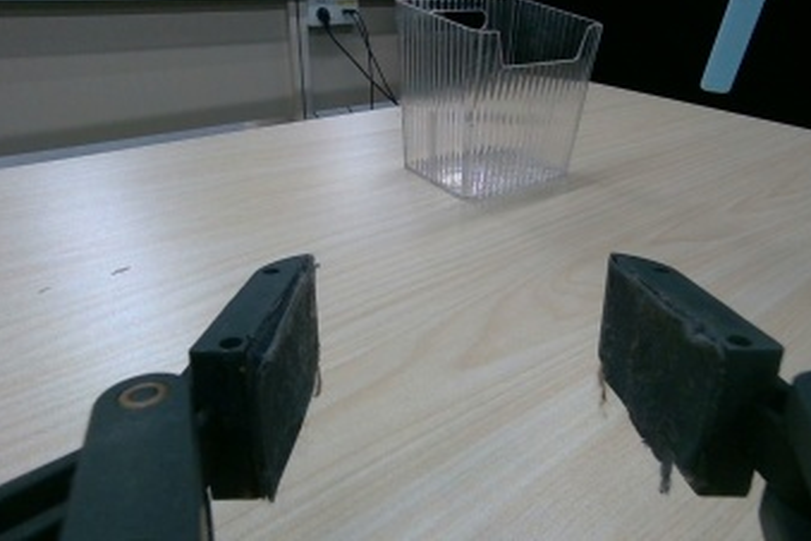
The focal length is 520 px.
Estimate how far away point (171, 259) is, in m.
0.265
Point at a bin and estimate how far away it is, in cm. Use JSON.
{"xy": [494, 84], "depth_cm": 30.3}
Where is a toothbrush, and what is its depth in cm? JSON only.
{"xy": [740, 22], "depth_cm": 21.6}
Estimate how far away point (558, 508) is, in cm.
15.1
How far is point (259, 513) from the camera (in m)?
0.147
